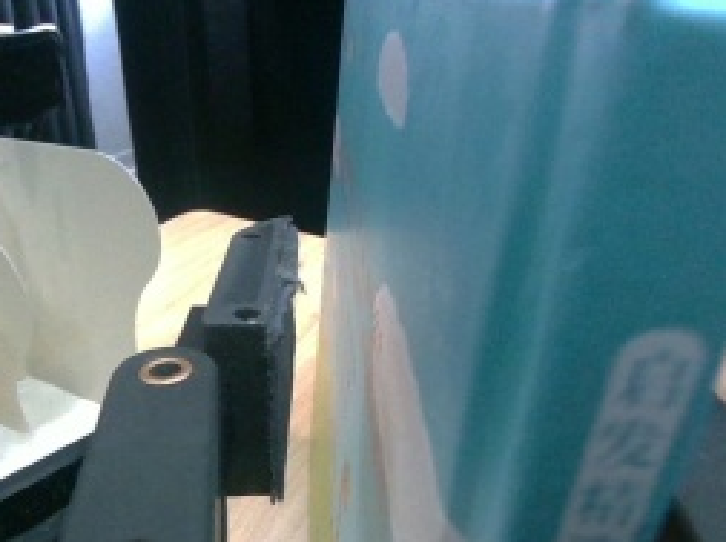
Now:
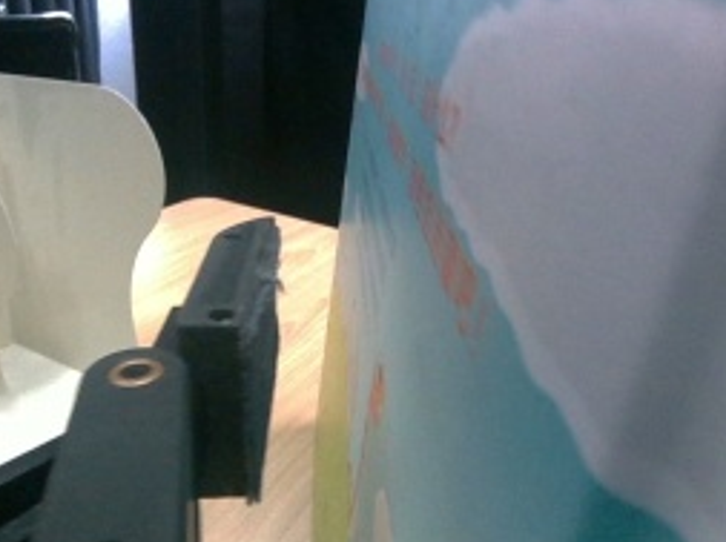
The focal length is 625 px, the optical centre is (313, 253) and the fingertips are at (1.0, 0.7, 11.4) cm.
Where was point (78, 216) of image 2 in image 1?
[82, 261]
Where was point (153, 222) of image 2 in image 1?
[152, 260]
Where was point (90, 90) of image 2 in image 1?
[84, 153]
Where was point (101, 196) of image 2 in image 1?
[101, 240]
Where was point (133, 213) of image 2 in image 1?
[132, 257]
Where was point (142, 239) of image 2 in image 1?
[141, 281]
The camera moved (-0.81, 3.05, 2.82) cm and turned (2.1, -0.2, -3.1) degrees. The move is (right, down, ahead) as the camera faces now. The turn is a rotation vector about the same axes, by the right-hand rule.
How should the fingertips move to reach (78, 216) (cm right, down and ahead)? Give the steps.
In image 1: (82, 261)
Lens distortion: small
Corrected for the turn = (82, 261) rotated by (-2.1, 0.2, 3.1) degrees = (84, 271)
Parallax in y = 271 - 216 = 55 px
Pixels from centre = 271 - 253 = 18 px
Depth = (focal length × move down - pixels from centre × move ahead) / parallax = (625 × 3.05 - 18 × 2.82) / 55 = (1906.25 - 50.76) / 55 = 1855.49 / 55 = 33.7 cm
Right of the camera = (x - centre x) × depth / focal length = (78 - 313) × 33.7 / 625 = -12.7 cm
Down from the camera = (y - centre y) × depth / focal length = (216 - 253) × 33.7 / 625 = -2.0 cm
From the fingertips = (right, down, depth) - fingertips = (-12.7, -2.0, 33.7) - (1.0, 0.7, 11.4) = (-13.7, -2.7, 22.3) cm
Between the fingers? no
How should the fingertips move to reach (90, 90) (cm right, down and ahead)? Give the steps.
In image 1: (84, 153)
Lens distortion: small
Corrected for the turn = (84, 153) rotated by (-2.1, 0.2, 3.1) degrees = (93, 164)
Parallax in y = 164 - 90 = 74 px
Pixels from centre = 164 - 253 = -89 px
Depth = (focal length × move down - pixels from centre × move ahead) / parallax = (625 × 3.05 - (-89) × 2.82) / 74 = (1906.25 - (-250.98)) / 74 = 2157.23 / 74 = 29.2 cm
Right of the camera = (x - centre x) × depth / focal length = (90 - 313) × 29.2 / 625 = -10.4 cm
Down from the camera = (y - centre y) × depth / focal length = (90 - 253) × 29.2 / 625 = -7.6 cm
From the fingertips = (right, down, depth) - fingertips = (-10.4, -7.6, 29.2) - (1.0, 0.7, 11.4) = (-11.4, -8.3, 17.8) cm
Between the fingers? no
